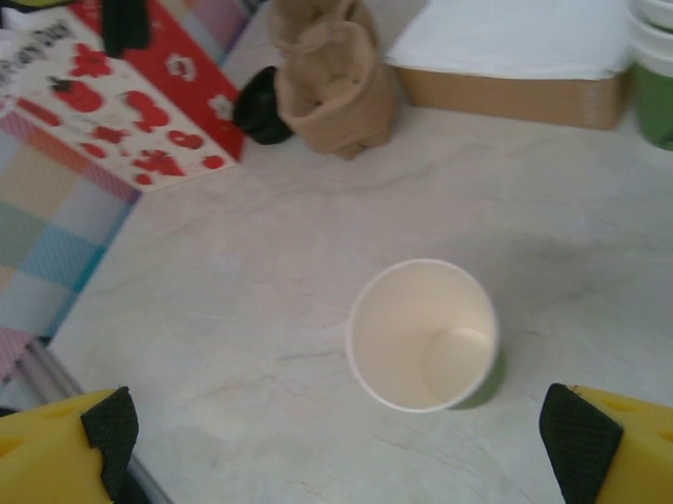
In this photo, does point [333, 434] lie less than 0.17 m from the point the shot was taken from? no
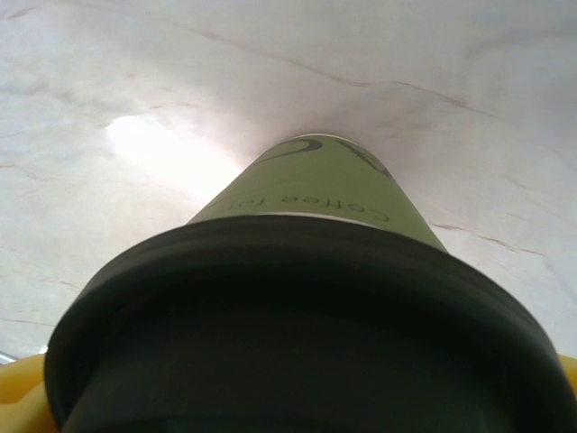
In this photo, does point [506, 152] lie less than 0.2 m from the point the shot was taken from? yes
